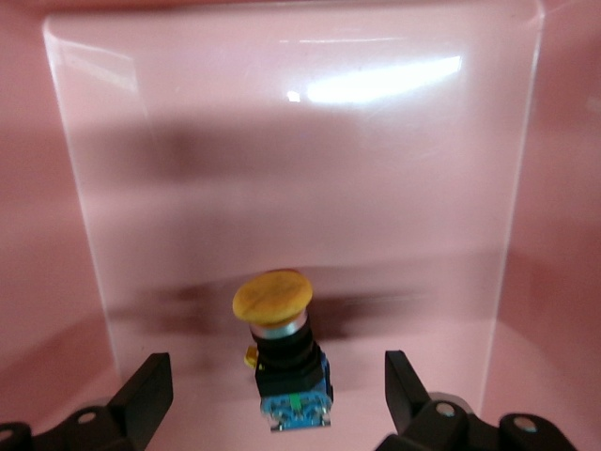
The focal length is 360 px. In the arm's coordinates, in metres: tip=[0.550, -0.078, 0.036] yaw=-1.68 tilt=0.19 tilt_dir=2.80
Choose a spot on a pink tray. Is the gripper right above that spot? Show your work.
Pink tray: pixel (282, 169)
Where the gripper would land: (281, 341)
Gap right in the picture ~ -0.001 m
Gap up in the picture ~ 0.078 m
Picture right, in the arm's axes = (cos(yaw), sin(yaw)) = (cos(-1.68), sin(-1.68)) = (-0.109, -0.994)
Picture up, in the arm's axes = (-sin(yaw), cos(yaw)) = (0.994, -0.109)
Move = gap right * picture right + gap up * picture up = -0.001 * (-0.109, -0.994) + 0.078 * (0.994, -0.109) = (0.078, -0.008) m
Goal = tip + move = (0.550, -0.078) + (0.078, -0.008) = (0.628, -0.086) m
Distance to move = sqrt(0.078**2 + (-0.008)**2) = 0.078 m
Lined up (within 0.02 m)? 0.078 >= 0.02, so no
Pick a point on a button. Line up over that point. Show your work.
Button: pixel (279, 352)
Where the gripper would land: (281, 341)
Gap right in the picture ~ -0.001 m
Gap up in the picture ~ -0.007 m
Picture right, in the arm's axes = (cos(yaw), sin(yaw)) = (cos(-1.68), sin(-1.68)) = (-0.109, -0.994)
Picture up, in the arm's axes = (-sin(yaw), cos(yaw)) = (0.994, -0.109)
Move = gap right * picture right + gap up * picture up = -0.001 * (-0.109, -0.994) + (-0.007) * (0.994, -0.109) = (-0.007, 0.002) m
Goal = tip + move = (0.550, -0.078) + (-0.007, 0.002) = (0.543, -0.076) m
Distance to move = sqrt((-0.007)**2 + 0.002**2) = 0.007 m
Lined up to begin with (within 0.02 m)? 0.007 < 0.02, so yes
